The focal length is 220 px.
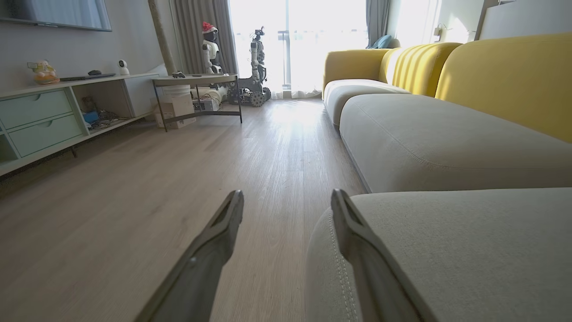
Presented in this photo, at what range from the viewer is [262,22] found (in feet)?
11.16

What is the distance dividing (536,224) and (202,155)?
5.178 feet

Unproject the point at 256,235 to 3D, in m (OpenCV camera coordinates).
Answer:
(-0.107, 0.275, 0.825)

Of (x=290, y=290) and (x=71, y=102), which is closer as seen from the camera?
(x=290, y=290)

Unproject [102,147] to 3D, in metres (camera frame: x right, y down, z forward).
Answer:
(-1.512, -0.109, 1.819)

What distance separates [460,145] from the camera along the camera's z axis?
0.60 meters

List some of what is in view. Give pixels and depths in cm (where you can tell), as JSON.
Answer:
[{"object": "low cabinet", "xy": [44, 120], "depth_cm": 127.2}, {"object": "small table", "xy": [197, 89]}, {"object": "seat", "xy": [447, 142], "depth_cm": 62.3}]

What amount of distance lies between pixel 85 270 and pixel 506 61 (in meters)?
1.77

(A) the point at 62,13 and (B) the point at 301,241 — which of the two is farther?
(A) the point at 62,13

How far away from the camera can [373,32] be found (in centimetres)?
327.2

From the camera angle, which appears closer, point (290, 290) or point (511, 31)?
point (290, 290)

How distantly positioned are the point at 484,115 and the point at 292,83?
309.2cm

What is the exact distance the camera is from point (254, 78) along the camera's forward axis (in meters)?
3.12

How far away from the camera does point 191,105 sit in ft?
7.73

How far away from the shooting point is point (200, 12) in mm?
3184

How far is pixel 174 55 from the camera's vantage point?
3.20 metres

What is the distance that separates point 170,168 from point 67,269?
745 mm

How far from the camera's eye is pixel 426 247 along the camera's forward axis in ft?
0.96
